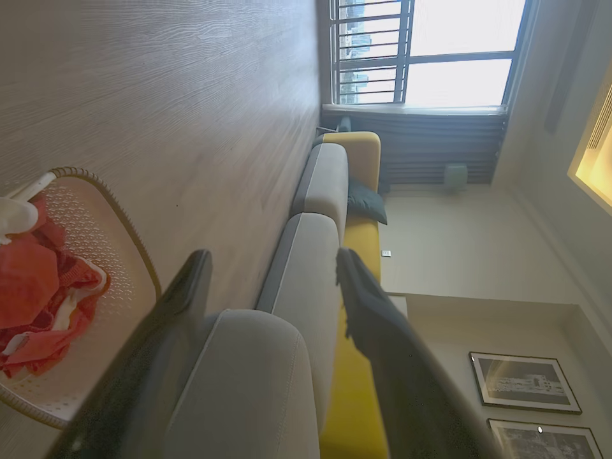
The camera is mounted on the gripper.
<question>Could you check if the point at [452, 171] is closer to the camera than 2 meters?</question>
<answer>no</answer>
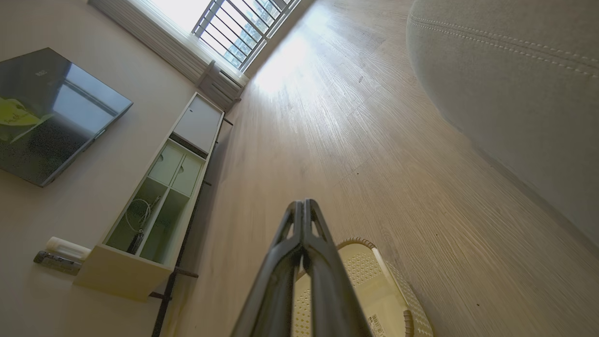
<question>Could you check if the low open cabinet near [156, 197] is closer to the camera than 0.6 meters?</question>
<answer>no</answer>
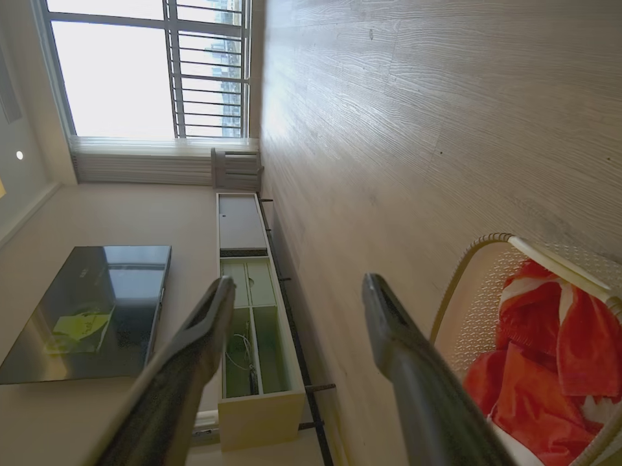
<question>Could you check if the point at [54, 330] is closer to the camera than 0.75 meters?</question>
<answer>no</answer>
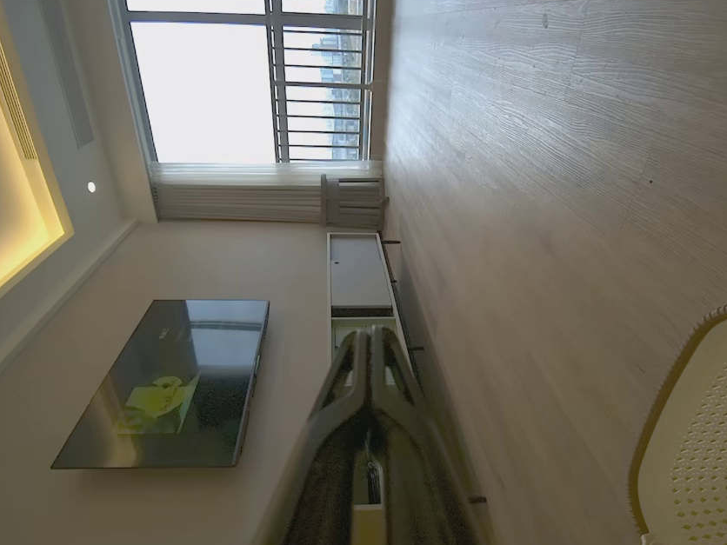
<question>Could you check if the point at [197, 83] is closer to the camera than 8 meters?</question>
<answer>yes</answer>
